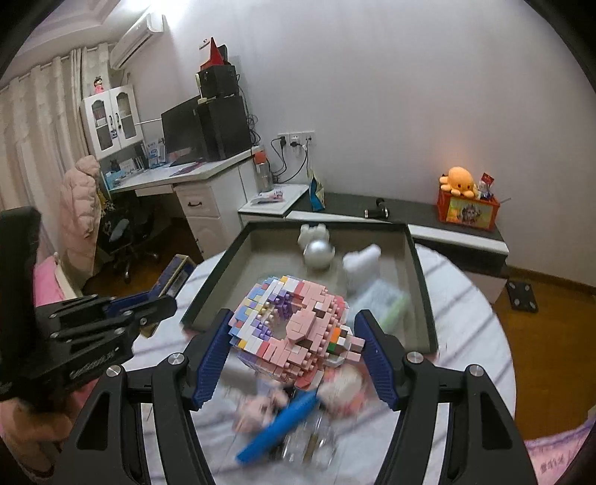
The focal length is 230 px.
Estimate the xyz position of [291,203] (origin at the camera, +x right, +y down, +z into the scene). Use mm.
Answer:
(-10, -287, 1252)

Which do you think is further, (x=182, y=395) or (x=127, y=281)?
(x=127, y=281)

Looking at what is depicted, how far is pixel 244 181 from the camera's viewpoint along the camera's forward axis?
4.222ft

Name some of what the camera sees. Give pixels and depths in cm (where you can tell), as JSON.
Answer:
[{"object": "blue pen-like stick", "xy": [279, 426], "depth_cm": 16.0}, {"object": "tray", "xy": [425, 294], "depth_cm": 22.5}, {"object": "blue box", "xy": [174, 274]}]

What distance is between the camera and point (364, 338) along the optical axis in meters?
0.099

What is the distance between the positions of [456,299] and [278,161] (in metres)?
1.356

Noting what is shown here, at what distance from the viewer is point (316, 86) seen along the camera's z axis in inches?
39.81

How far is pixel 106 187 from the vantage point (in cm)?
156.9

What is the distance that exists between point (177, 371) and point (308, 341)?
0.055 meters

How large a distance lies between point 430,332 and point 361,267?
12.5 centimetres

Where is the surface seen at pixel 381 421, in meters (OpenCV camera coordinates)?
(0.086, 0.161, 0.170)

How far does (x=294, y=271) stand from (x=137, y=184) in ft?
5.200

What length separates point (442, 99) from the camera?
2.519 ft

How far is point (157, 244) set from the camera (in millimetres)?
2028

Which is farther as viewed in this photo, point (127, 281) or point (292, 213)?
point (127, 281)

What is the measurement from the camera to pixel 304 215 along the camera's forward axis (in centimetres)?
118.1

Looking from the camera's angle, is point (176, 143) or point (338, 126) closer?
point (338, 126)

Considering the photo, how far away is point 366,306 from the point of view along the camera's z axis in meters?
0.250
